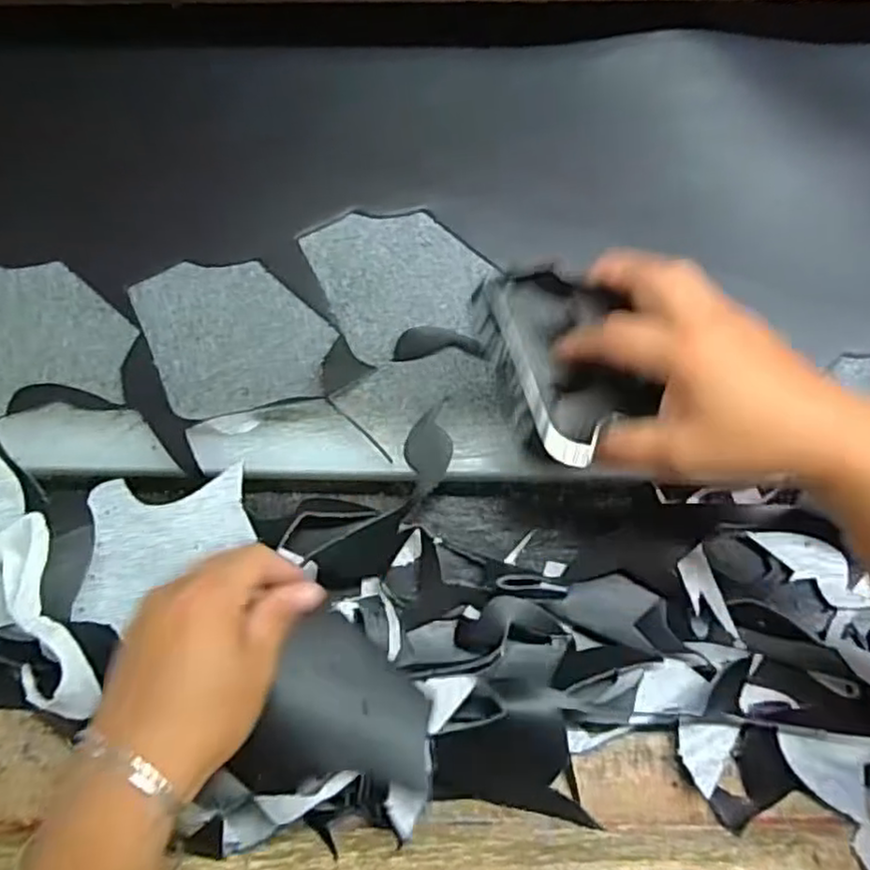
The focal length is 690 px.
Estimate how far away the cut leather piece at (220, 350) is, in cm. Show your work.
Edges: (144, 335), (338, 335)
True size ≈ 12.2 cm
Apparent size = 338 − 144 = 194 px
Distance = focal length × true size / apparent size = 690 × 12.2 / 194 = 43.4 cm
